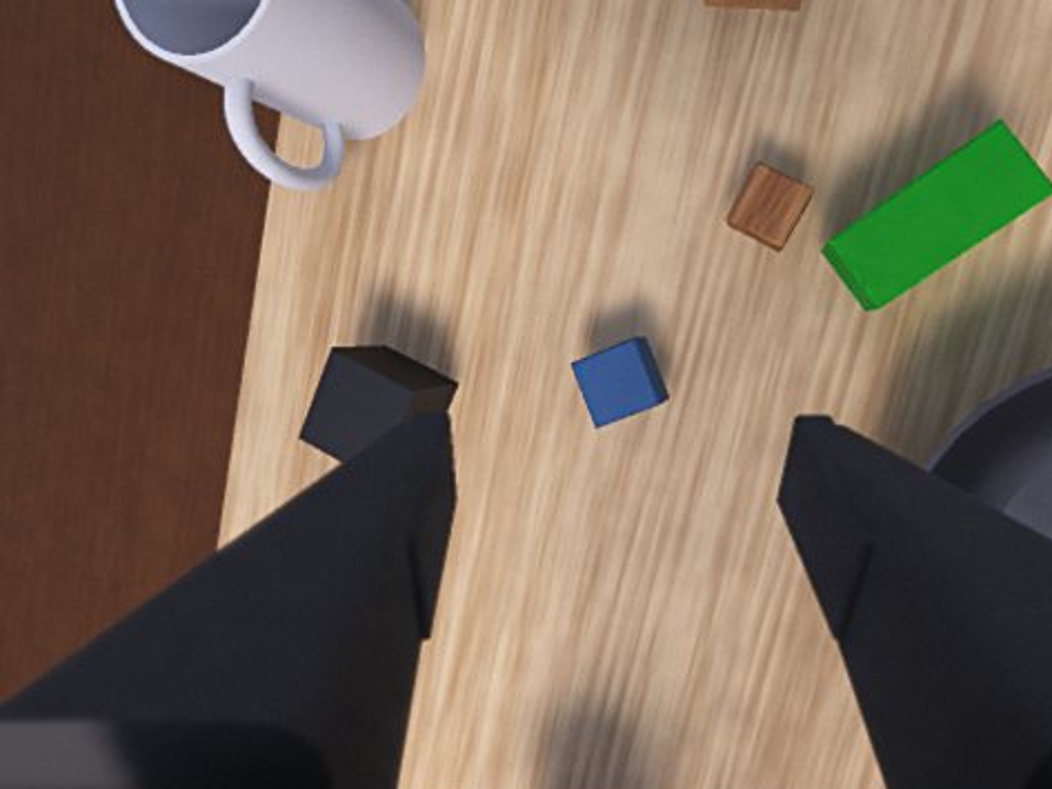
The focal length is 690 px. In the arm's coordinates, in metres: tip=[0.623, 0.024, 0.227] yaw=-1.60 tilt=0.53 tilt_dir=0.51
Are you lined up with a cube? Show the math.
Cube: pixel (619, 381)
Going straight down, the gripper lands at: (717, 372)
Gap right in the picture ~ -0.041 m
Gap up in the picture ~ -0.003 m
Picture right, in the arm's axes = (cos(yaw), sin(yaw)) = (cos(-1.60), sin(-1.60)) = (-0.029, -1.000)
Picture up, in the arm's axes = (-sin(yaw), cos(yaw)) = (1.000, -0.029)
Move = gap right * picture right + gap up * picture up = -0.041 * (-0.029, -1.000) + (-0.003) * (1.000, -0.029) = (-0.002, 0.041) m
Target = tip + move = (0.623, 0.024) + (-0.002, 0.041) = (0.621, 0.065) m
Length of the move = sqrt((-0.002)**2 + 0.041**2) = 0.041 m
Lined up (within 0.02 m)? 0.041 >= 0.02, so no
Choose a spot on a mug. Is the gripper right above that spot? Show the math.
Mug: pixel (288, 54)
Going straight down, the gripper lands at: (717, 372)
Gap right in the picture ~ -0.165 m
Gap up in the picture ~ 0.125 m
Picture right, in the arm's axes = (cos(yaw), sin(yaw)) = (cos(-1.60), sin(-1.60)) = (-0.029, -1.000)
Picture up, in the arm's axes = (-sin(yaw), cos(yaw)) = (1.000, -0.029)
Move = gap right * picture right + gap up * picture up = -0.165 * (-0.029, -1.000) + 0.125 * (1.000, -0.029) = (0.130, 0.161) m
Target = tip + move = (0.623, 0.024) + (0.130, 0.161) = (0.753, 0.185) m
Length of the move = sqrt(0.130**2 + 0.161**2) = 0.207 m
Lined up (within 0.02 m)? 0.207 >= 0.02, so no
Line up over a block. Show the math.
Block: pixel (768, 207)
Going straight down, the gripper lands at: (717, 372)
Gap right in the picture ~ 0.020 m
Gap up in the picture ~ 0.071 m
Picture right, in the arm's axes = (cos(yaw), sin(yaw)) = (cos(-1.60), sin(-1.60)) = (-0.029, -1.000)
Picture up, in the arm's axes = (-sin(yaw), cos(yaw)) = (1.000, -0.029)
Move = gap right * picture right + gap up * picture up = 0.020 * (-0.029, -1.000) + 0.071 * (1.000, -0.029) = (0.070, -0.022) m
Target = tip + move = (0.623, 0.024) + (0.070, -0.022) = (0.693, 0.002) m
Length of the move = sqrt(0.070**2 + (-0.022)**2) = 0.073 m
Lined up to begin with (within 0.02 m)? 0.073 >= 0.02, so no
